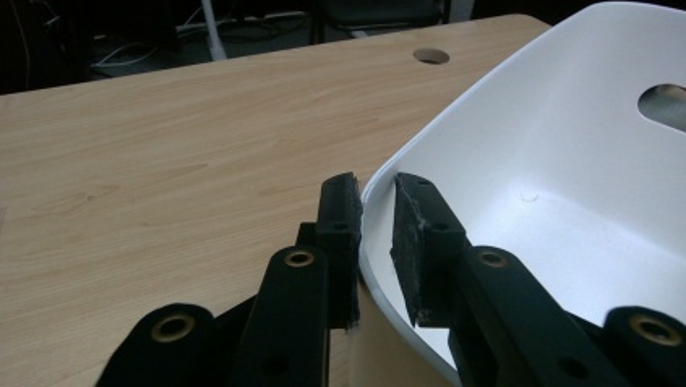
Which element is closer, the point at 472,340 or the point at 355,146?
the point at 472,340

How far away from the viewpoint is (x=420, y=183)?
0.099 meters

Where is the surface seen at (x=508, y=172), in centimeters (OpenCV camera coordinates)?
(12.3, -1.6, 26.2)

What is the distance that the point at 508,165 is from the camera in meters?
0.256

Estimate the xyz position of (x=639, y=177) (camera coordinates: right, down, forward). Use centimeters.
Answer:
(20.5, -1.1, 24.2)

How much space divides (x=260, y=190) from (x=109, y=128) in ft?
0.600

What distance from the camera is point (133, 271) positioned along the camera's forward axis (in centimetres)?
24.0

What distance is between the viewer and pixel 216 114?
370 millimetres

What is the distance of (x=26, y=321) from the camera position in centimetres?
21.4

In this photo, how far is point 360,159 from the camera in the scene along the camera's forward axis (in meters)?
0.326

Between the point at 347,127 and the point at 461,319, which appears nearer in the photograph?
the point at 461,319

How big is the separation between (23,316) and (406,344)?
0.841 ft

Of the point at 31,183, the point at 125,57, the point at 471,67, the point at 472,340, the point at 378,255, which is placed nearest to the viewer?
the point at 472,340

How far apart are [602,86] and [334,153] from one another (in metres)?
0.208

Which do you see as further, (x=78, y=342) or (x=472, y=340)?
(x=78, y=342)

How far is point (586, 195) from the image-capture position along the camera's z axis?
263 mm

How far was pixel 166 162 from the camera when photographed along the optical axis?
1.035 feet

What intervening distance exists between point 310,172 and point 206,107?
154mm

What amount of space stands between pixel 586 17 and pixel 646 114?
0.077m

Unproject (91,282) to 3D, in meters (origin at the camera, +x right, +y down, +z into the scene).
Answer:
(-0.167, 0.059, 0.232)

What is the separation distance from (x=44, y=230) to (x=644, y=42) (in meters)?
0.427

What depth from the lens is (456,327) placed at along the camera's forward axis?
0.074m

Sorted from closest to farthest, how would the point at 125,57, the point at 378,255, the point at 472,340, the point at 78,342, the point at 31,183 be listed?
the point at 472,340 → the point at 378,255 → the point at 78,342 → the point at 31,183 → the point at 125,57
